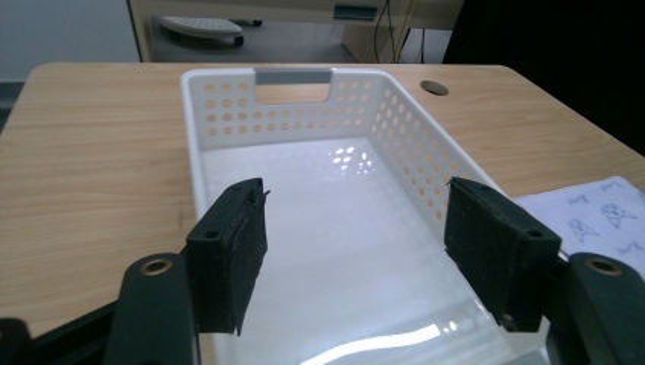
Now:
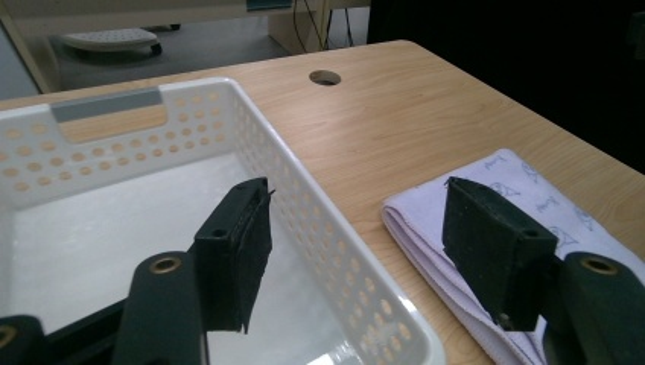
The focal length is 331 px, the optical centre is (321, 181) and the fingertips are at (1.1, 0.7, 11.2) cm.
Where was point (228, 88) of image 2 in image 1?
[384, 80]
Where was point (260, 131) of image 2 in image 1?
[415, 119]
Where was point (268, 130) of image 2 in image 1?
[427, 118]
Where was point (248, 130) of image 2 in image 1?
[398, 117]
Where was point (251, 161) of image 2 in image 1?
[386, 147]
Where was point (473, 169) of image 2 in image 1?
[589, 189]
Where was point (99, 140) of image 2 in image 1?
[276, 105]
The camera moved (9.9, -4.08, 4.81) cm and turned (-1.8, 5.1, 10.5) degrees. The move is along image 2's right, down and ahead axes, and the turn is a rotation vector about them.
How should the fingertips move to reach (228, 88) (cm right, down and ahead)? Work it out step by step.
Same point in image 1: (384, 80)
Lens distortion: small
With the camera's turn undone = (384, 80) rotated by (1.8, -5.1, -10.5) degrees = (334, 63)
Shift in x = 334 - 228 = 106 px
Pixels from centre = 334 - 321 = 13 px
Depth = (focal length × move right - pixels from centre × move ahead) / shift = (331 × 9.9 - 13 × 4.81) / 106 = (3276.9 - 62.53) / 106 = 3214.37 / 106 = 30.3 cm
Right of the camera = (x - centre x) × depth / focal length = (228 - 321) × 30.3 / 331 = -8.5 cm
Down from the camera = (y - centre y) × depth / focal length = (88 - 181) × 30.3 / 331 = -8.5 cm
Offset = (right, down, depth) - fingertips = (-8.5, -8.5, 30.3) - (1.1, 0.7, 11.2) = (-9.6, -9.2, 19.1) cm
Between the fingers? no
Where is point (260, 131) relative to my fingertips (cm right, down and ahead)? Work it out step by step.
Same point in image 1: (415, 119)
Lens distortion: small
With the camera's turn undone = (415, 119) rotated by (1.8, -5.1, -10.5) degrees = (371, 96)
Shift in x = 371 - 260 = 111 px
Pixels from centre = 371 - 321 = 50 px
Depth = (focal length × move right - pixels from centre × move ahead) / shift = (331 × 9.9 - 50 × 4.81) / 111 = (3276.9 - 240.5) / 111 = 3036.4 / 111 = 27.4 cm
Right of the camera = (x - centre x) × depth / focal length = (260 - 321) × 27.4 / 331 = -5.0 cm
Down from the camera = (y - centre y) × depth / focal length = (131 - 181) × 27.4 / 331 = -4.1 cm
Offset = (right, down, depth) - fingertips = (-5.0, -4.1, 27.4) - (1.1, 0.7, 11.2) = (-6.1, -4.8, 16.2) cm
Between the fingers? no
